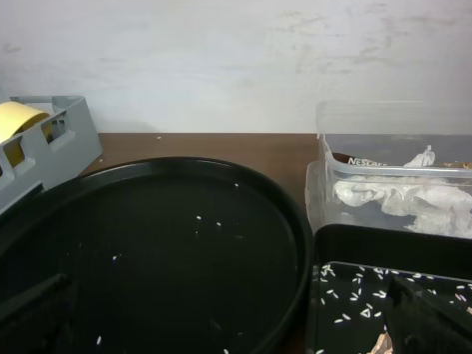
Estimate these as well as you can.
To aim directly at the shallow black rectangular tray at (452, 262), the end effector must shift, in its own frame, down.
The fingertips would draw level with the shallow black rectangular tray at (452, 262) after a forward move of 16.1cm.
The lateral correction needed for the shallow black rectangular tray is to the right.
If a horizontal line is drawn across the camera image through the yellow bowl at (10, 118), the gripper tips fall below it.
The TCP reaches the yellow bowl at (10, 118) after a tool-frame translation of 28.8cm left, 3.8cm down and 33.9cm forward.
